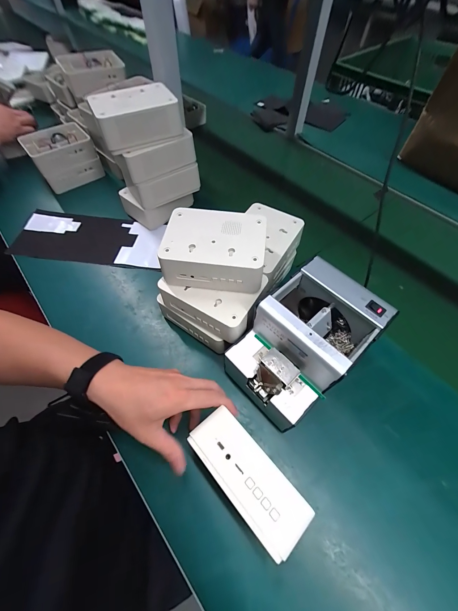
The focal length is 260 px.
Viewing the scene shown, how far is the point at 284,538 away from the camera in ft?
0.774

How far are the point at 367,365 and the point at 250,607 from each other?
33.2 centimetres

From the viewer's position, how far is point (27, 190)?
0.694 meters

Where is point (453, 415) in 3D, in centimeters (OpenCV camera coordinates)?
(30.5, 14.9, 34.8)

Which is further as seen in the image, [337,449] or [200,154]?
[200,154]

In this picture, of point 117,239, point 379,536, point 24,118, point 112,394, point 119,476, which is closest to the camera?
point 112,394

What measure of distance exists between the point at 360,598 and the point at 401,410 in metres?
0.221

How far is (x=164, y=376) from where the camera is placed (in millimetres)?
309

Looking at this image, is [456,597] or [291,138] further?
[291,138]

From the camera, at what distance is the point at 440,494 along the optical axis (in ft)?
1.065

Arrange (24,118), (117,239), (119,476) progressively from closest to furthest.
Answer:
1. (119,476)
2. (117,239)
3. (24,118)

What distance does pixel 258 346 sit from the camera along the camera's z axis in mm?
359

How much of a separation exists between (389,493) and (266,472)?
19.5 cm

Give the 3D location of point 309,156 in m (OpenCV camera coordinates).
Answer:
(0.268, -0.493, 0.849)

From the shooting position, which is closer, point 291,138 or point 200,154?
point 200,154

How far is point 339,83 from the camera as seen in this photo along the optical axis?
1.072 metres

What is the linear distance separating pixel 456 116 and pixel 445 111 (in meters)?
0.031

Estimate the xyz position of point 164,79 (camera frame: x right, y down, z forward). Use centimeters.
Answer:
(-12.1, -42.3, 48.0)

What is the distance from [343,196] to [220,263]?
28.13 inches

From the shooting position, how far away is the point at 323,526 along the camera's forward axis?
0.318 m

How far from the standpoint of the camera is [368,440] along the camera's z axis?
36.4cm

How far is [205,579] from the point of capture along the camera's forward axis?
29.0 centimetres

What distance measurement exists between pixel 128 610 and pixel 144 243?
587 millimetres
